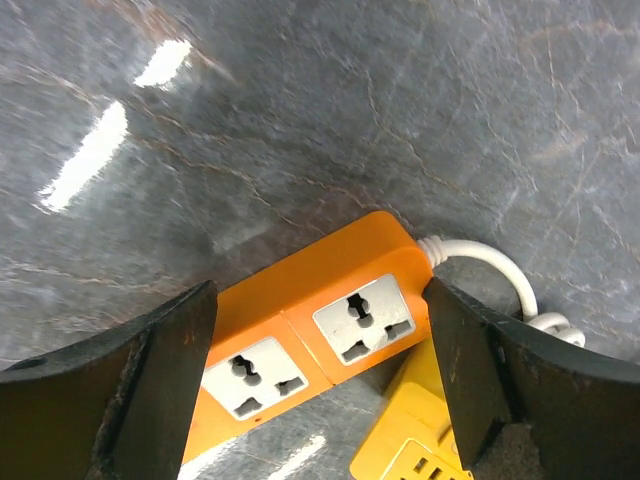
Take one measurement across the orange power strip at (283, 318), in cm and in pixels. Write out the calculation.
Physical size ≈ 5.4 cm
Opposite edges: (259, 272), (321, 391)
Size in the image = sqrt((321 - 259)^2 + (391 - 272)^2) = 134 px
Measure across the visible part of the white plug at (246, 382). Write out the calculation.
Physical size ≈ 3.3 cm
Opposite edges: (216, 399), (291, 359)
Size in the image = sqrt((291 - 216)^2 + (399 - 359)^2) = 85 px
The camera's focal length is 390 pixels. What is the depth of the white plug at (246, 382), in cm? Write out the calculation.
Distance = focal length * physical size / size in the image = 390 * 3.3 / 85 = 15.1 cm
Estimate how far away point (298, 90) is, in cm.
13.7
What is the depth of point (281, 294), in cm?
14.1
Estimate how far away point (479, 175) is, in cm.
16.9
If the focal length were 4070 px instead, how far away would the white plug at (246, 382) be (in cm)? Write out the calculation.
Distance = focal length * physical size / size in the image = 4070 * 3.3 / 85 = 158.0 cm
